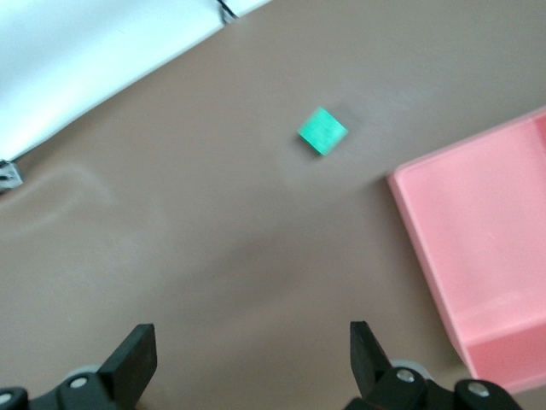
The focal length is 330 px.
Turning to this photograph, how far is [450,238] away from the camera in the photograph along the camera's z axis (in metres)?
0.506

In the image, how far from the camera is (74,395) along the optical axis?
97 millimetres

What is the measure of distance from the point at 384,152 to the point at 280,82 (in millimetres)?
191

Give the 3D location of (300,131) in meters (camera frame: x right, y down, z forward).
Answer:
(0.036, -0.106, 0.467)

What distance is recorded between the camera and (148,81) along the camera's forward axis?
1.717ft

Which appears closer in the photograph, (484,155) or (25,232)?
(484,155)

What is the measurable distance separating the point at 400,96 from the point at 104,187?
0.495 meters

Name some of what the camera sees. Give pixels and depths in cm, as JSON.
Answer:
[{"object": "green cube", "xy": [322, 131], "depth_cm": 46.3}, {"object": "bin", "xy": [487, 248], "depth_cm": 50.2}]

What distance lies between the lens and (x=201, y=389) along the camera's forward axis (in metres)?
0.582

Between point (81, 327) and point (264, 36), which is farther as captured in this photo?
point (81, 327)

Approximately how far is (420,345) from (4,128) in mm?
766

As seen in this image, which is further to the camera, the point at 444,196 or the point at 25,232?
the point at 25,232

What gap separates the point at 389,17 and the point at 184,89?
0.324m

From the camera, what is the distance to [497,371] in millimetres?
451

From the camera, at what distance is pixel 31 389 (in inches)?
24.14

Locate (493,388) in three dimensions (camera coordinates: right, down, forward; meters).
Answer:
(0.062, 0.052, 0.093)

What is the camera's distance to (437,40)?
0.473 m

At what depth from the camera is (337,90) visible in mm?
496
